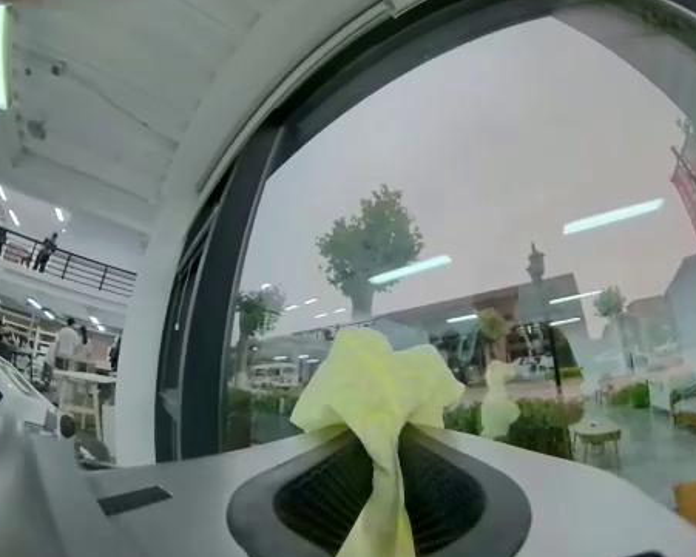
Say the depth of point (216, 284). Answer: 79.7 centimeters
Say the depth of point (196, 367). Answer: 66.2 centimeters
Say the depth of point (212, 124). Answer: 133.6 centimeters
